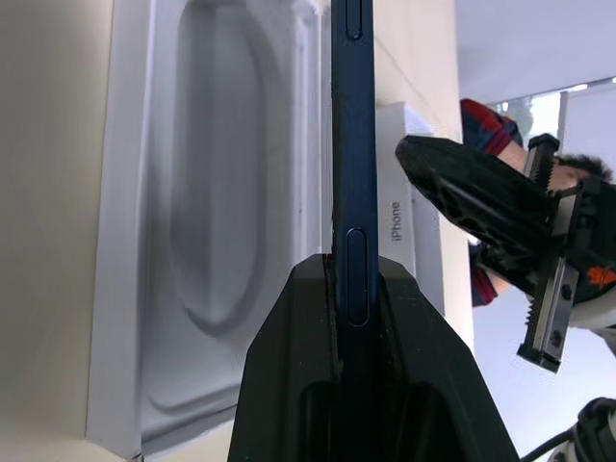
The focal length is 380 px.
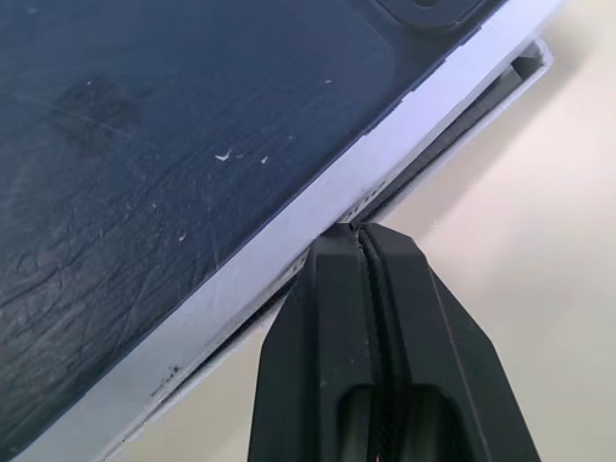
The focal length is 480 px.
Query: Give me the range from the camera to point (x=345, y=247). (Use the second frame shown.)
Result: That's 3.4 in.
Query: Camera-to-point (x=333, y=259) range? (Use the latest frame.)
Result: Maybe 3.2 in.
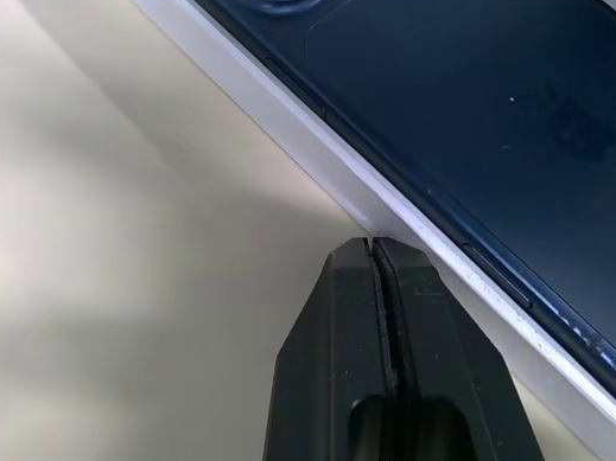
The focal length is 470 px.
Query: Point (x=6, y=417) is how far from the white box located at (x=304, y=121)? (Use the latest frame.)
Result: Straight line: 3.0 in.
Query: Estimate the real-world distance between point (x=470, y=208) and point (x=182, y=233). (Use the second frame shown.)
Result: It's about 3.5 in.
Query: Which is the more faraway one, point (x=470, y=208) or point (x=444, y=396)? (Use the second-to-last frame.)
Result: Point (x=470, y=208) is the more distant one.
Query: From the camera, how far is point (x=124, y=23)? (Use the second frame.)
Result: The camera is 3.8 in from point (x=124, y=23).
